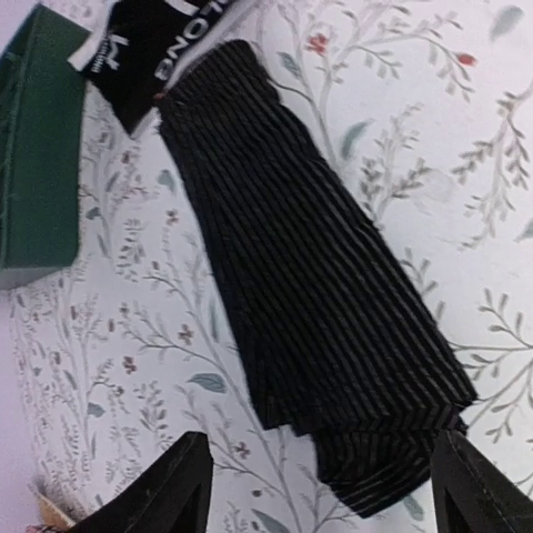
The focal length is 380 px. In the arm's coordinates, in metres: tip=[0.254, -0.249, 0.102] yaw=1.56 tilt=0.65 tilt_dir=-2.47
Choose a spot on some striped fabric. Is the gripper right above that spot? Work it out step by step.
Striped fabric: at (350, 363)
Spot straight below the gripper: (393, 385)
Gap right in the picture ≈ -0.023 m
Gap up in the picture ≈ 0.007 m
Picture right, in the arm's axes = (cos(yaw), sin(yaw)) = (cos(1.56), sin(1.56)) = (0.011, 1.000)
Picture up, in the arm's axes = (-sin(yaw), cos(yaw)) = (-1.000, 0.011)
Move = gap right × picture right + gap up × picture up = -0.023 × (0.011, 1.000) + 0.007 × (-1.000, 0.011) = (-0.007, -0.023) m
Goal = tip + move = (0.254, -0.249) + (-0.007, -0.023) = (0.247, -0.272) m
Distance to move = √((-0.007)² + (-0.023)²) = 0.024 m
Lined up (within 0.02 m)? 0.024 ≥ 0.02, so no
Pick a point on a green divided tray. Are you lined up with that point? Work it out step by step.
Green divided tray: at (24, 150)
Spot straight below the gripper: (393, 385)
Gap right in the picture ≈ -0.308 m
Gap up in the picture ≈ 0.159 m
Picture right, in the arm's axes = (cos(yaw), sin(yaw)) = (cos(1.56), sin(1.56)) = (0.011, 1.000)
Picture up, in the arm's axes = (-sin(yaw), cos(yaw)) = (-1.000, 0.011)
Move = gap right × picture right + gap up × picture up = -0.308 × (0.011, 1.000) + 0.159 × (-1.000, 0.011) = (-0.162, -0.306) m
Goal = tip + move = (0.254, -0.249) + (-0.162, -0.306) = (0.092, -0.555) m
Distance to move = √((-0.162)² + (-0.306)²) = 0.346 m
Lined up (within 0.02 m)? 0.346 ≥ 0.02, so no
